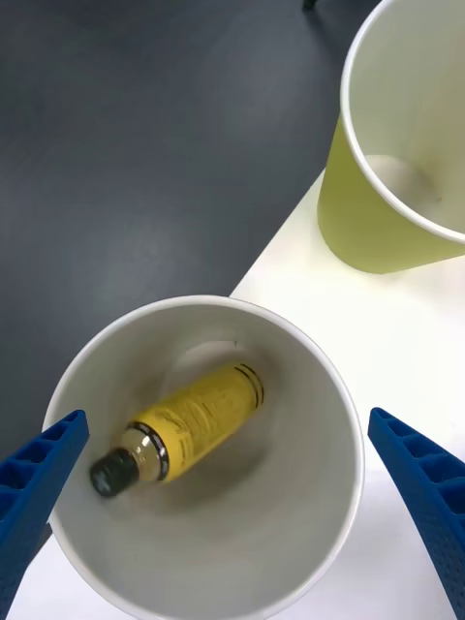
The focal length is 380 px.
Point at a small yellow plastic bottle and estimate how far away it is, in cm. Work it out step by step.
Location: (170, 438)
Opposite edges: (159, 402), (195, 463)
Size in the image = √((195 - 159)² + (463 - 402)²) = 71 px
Physical size ≈ 6.3 cm
Distance from the camera = focal length × physical size / size in the image = 380 × 6.3 / 71 = 33.7 cm
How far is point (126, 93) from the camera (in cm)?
135.5
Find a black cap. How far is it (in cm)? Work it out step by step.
Location: (118, 470)
Opposite edges: (103, 457), (124, 488)
Size in the image = √((124 - 103)² + (488 - 457)²) = 37 px
Physical size ≈ 2.9 cm
Distance from the camera = focal length × physical size / size in the image = 380 × 2.9 / 37 = 29.8 cm
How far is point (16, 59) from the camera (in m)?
1.396
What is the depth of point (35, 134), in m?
1.359
